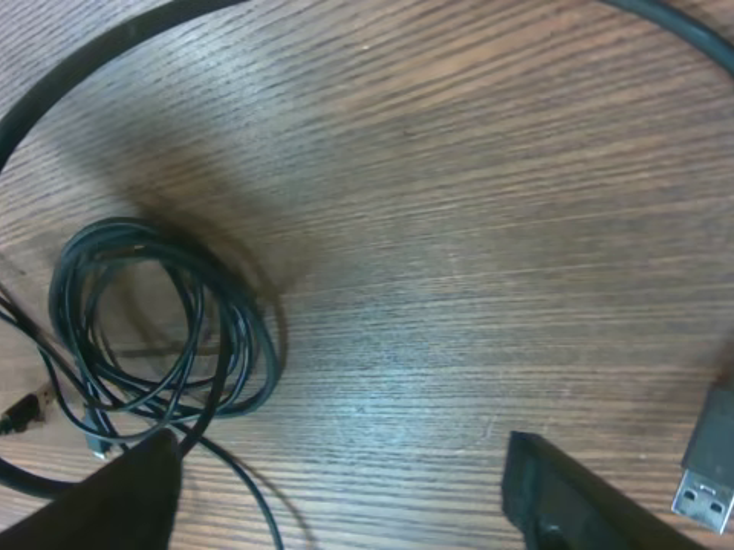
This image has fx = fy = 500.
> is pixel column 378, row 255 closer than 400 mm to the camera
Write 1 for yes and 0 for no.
1
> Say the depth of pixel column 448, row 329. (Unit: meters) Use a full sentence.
The distance from the camera to pixel column 448, row 329 is 0.163 m.
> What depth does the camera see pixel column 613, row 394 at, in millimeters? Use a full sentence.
Seen from the camera, pixel column 613, row 394 lies at a depth of 150 mm.
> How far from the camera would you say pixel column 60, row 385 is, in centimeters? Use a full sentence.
Seen from the camera, pixel column 60, row 385 lies at a depth of 26.7 cm.
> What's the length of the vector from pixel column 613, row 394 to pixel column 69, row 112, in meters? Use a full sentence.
The Euclidean distance from pixel column 613, row 394 to pixel column 69, row 112 measures 0.216 m.
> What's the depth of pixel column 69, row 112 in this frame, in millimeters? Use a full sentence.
Pixel column 69, row 112 is at a depth of 186 mm.
